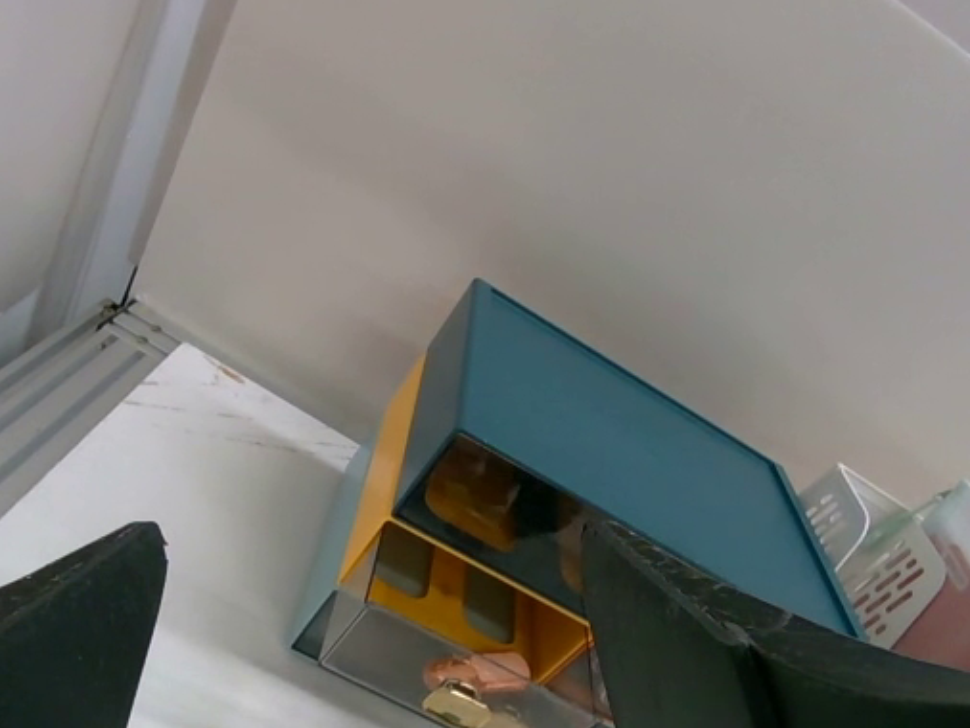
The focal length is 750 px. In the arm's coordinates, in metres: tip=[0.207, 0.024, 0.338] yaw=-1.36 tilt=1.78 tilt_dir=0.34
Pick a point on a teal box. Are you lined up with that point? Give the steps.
Teal box: at (537, 439)
Spot straight below the gripper: below the picture
Gap right in the picture ≈ 0.160 m
Gap up in the picture ≈ 0.265 m
Picture right, in the arm's axes = (cos(yaw), sin(yaw)) = (cos(-1.36), sin(-1.36)) = (0.209, -0.978)
Picture up, in the arm's axes = (-sin(yaw), cos(yaw)) = (0.978, 0.209)
Move = gap right × picture right + gap up × picture up = 0.160 × (0.209, -0.978) + 0.265 × (0.978, 0.209) = (0.293, -0.101) m
Target = tip + move = (0.207, 0.024) + (0.293, -0.101) = (0.500, -0.077) m
Length of the move = √(0.293² + (-0.101)²) = 0.310 m
Lined up (within 0.02 m)? 0.310 ≥ 0.02, so no
